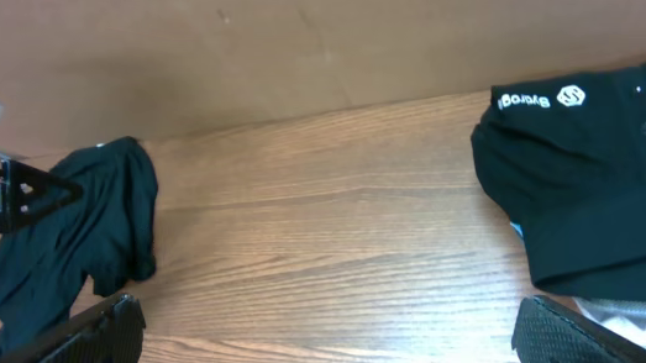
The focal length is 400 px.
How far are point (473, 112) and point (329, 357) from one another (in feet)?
1.307

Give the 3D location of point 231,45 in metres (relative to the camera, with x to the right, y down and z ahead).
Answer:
(-0.129, -0.193, 0.560)

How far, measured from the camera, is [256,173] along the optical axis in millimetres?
691

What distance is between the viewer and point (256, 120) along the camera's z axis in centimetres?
73.7

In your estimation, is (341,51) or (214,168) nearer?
(341,51)

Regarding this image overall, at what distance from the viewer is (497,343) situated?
445mm

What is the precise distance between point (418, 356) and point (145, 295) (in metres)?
0.436

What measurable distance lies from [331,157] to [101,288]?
17.37 inches

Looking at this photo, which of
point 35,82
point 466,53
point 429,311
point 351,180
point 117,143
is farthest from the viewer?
point 117,143

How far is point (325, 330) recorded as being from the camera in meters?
0.522

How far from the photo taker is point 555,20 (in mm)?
482

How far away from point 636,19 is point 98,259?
2.876 feet

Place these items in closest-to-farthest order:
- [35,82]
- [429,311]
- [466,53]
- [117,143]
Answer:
[429,311]
[466,53]
[35,82]
[117,143]

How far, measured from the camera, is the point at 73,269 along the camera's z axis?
0.712 meters

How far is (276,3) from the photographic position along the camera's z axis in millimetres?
490

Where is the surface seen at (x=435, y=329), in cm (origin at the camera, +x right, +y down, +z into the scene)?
(13.3, 17.4, 47.5)

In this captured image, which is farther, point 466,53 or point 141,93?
point 141,93

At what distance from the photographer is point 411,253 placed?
0.528 metres

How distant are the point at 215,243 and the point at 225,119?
0.766ft

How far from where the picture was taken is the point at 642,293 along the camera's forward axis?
1.084ft

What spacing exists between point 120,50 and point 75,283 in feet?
1.352

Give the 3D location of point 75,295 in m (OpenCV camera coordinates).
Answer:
(-0.427, 0.197, 0.700)

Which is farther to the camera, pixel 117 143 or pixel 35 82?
pixel 117 143
